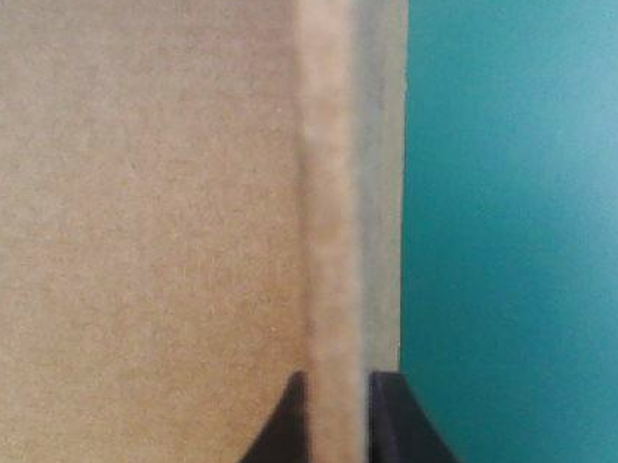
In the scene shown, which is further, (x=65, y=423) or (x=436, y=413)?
(x=436, y=413)

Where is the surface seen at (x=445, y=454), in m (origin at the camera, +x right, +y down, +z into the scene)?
(0.017, 0.028, 0.090)

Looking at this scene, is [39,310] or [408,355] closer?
[39,310]

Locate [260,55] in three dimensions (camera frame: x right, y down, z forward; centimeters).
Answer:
(-1.1, -3.9, 16.3)

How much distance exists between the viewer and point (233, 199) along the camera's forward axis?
17.0 centimetres

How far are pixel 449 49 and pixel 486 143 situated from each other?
0.050 meters

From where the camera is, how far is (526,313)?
316 mm

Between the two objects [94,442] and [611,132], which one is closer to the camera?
[94,442]

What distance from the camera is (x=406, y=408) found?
104 mm

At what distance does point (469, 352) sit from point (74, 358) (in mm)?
192

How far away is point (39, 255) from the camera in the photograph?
18.3cm

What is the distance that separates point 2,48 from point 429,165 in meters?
0.213

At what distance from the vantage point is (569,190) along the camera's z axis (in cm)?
31.6

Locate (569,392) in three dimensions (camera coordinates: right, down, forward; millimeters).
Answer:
(109, 68, 304)

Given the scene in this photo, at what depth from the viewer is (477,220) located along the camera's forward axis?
1.088ft

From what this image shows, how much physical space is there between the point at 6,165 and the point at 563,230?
0.228 meters

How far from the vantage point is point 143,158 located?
0.173m

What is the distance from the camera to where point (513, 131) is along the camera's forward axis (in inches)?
13.00

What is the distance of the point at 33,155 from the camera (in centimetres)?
17.9

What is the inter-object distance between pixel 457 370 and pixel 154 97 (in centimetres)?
20.8

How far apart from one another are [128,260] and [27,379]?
4.2 centimetres
